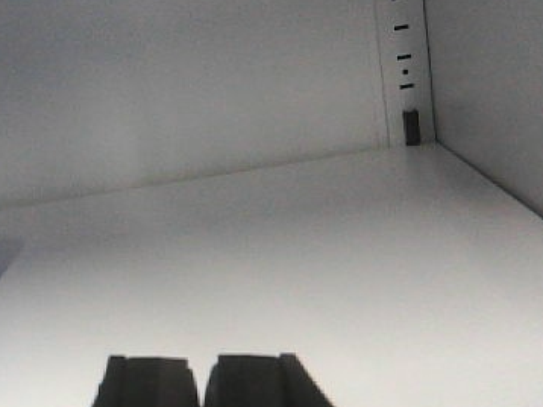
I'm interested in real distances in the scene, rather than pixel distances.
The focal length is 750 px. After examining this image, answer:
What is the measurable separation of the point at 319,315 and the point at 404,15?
0.953 feet

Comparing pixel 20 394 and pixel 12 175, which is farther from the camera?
pixel 12 175

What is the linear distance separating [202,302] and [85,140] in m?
0.254

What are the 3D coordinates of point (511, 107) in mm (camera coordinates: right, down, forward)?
(120, -48, 390)

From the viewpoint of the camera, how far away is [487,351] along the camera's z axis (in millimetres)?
257

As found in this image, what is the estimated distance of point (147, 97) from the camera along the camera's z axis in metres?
0.532

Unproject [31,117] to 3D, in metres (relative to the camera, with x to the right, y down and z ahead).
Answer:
(-0.174, -0.062, 0.531)

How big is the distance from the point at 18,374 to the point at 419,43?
0.359 meters

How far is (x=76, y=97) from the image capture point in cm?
52.9

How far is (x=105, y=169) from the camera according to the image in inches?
21.47

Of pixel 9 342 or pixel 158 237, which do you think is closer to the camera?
pixel 9 342

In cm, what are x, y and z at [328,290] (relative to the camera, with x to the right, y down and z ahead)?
(2.4, 3.7, 32.1)

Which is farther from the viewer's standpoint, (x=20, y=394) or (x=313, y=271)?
(x=313, y=271)

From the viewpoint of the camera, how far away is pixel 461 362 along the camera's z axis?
0.253 meters

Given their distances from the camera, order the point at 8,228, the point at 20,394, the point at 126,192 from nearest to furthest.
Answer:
the point at 20,394
the point at 8,228
the point at 126,192

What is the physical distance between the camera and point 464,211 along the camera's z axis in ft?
1.273

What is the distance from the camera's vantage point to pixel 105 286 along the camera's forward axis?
0.358 metres

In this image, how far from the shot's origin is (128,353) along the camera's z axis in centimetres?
29.3

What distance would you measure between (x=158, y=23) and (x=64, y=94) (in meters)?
0.085

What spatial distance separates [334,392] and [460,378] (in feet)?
0.130

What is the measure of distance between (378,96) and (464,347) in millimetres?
302

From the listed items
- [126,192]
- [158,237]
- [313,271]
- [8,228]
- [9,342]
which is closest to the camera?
[9,342]

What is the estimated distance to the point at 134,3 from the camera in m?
0.512
